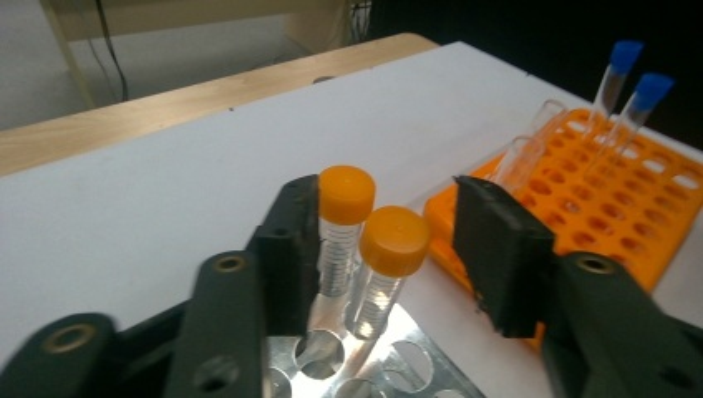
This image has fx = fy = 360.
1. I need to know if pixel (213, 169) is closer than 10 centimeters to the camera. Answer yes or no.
no
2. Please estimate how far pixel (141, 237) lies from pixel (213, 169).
8.2 centimeters
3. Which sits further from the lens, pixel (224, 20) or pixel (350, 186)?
pixel (224, 20)
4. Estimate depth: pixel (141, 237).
24.9 centimeters
